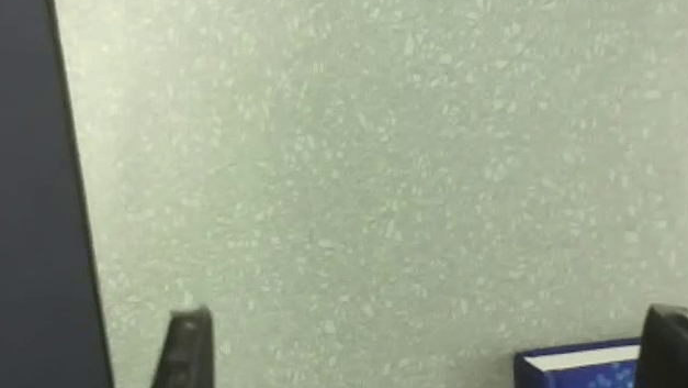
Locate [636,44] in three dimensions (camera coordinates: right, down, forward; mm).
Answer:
(145, -74, 426)

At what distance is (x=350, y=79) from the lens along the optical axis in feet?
1.333

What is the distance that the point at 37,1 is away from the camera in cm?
37.6

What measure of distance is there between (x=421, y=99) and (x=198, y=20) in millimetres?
117

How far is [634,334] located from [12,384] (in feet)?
1.069

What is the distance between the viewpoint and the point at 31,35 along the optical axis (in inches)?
14.81

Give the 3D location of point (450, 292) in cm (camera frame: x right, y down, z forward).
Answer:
(5.5, 5.2, 42.6)

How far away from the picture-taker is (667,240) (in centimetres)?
44.1

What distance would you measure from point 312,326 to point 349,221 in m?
0.058

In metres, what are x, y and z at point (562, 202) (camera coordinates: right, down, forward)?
(0.112, 0.005, 0.430)

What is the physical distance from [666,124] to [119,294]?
0.293 meters

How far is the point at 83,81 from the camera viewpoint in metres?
0.386

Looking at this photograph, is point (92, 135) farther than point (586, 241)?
No

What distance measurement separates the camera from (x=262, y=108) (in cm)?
40.1

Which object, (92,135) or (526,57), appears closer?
(92,135)

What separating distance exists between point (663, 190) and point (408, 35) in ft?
0.513

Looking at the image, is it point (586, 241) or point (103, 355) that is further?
point (586, 241)

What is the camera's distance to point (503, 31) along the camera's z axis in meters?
0.415

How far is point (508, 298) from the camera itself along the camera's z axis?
431 millimetres

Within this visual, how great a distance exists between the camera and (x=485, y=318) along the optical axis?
0.430m

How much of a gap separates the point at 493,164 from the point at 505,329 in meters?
0.088
